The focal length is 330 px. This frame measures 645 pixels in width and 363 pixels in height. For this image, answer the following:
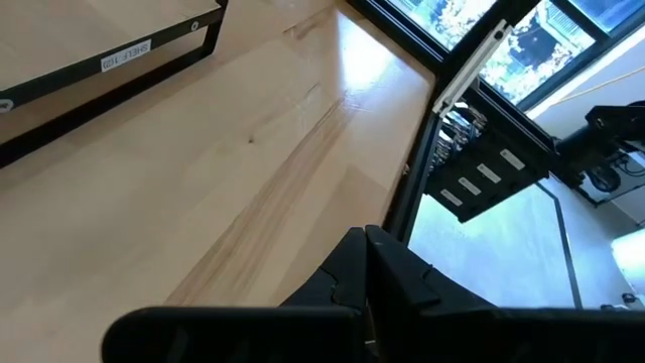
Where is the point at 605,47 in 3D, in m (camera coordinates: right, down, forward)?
(1.991, -0.976, 2.299)

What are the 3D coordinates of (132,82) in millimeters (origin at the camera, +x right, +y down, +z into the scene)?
(-135, -72, 225)

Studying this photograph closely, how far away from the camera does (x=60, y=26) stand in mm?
173

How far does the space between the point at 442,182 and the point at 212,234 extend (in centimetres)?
48.5

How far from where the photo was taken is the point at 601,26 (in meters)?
2.370

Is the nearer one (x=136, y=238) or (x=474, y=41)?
(x=136, y=238)

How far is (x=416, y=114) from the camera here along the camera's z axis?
415 millimetres

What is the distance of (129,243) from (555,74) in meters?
3.173

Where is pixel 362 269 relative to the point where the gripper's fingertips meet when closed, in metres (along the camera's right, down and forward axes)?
(-0.002, 0.000, -0.036)

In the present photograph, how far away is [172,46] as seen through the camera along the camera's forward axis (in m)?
0.260

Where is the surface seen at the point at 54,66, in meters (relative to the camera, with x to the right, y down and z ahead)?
(-0.133, -0.058, 0.158)

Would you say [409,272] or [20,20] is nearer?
[409,272]

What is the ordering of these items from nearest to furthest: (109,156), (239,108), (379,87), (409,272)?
1. (409,272)
2. (109,156)
3. (239,108)
4. (379,87)

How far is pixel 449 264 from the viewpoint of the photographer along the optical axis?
4.456 feet

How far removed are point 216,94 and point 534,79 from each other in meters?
3.093

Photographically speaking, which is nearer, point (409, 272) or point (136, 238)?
point (409, 272)

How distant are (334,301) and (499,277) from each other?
5.510 feet

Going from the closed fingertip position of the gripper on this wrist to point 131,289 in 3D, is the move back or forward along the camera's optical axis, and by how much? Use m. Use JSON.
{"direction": "forward", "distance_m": 0.052}

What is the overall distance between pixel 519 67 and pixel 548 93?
0.351m

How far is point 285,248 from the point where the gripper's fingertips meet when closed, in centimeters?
11.7

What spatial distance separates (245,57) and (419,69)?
296 mm

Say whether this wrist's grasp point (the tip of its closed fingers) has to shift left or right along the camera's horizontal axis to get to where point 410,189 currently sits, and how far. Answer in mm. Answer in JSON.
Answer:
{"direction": "right", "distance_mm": 73}

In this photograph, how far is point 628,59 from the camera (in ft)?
7.089

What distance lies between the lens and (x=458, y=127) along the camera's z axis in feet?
1.770

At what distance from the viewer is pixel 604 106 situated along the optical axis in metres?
0.446

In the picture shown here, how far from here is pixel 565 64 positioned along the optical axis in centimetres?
248.6

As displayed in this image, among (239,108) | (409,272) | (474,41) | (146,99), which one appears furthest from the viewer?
(474,41)
